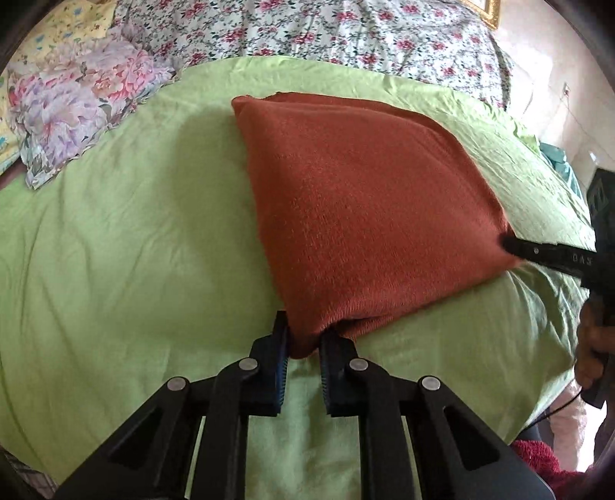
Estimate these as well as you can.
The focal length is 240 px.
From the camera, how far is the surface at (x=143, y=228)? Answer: 16.0 cm
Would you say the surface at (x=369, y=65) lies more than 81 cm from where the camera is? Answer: no
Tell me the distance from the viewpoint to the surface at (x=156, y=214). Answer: 16.9 cm
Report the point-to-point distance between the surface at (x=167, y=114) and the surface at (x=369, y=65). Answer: 51.8 cm
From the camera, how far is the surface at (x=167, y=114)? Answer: 30.0 cm
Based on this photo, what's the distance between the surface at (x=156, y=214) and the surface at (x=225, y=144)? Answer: 12.0 cm
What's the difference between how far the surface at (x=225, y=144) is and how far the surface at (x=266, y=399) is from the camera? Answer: 17.4 cm
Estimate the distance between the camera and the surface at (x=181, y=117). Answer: 28.7 cm
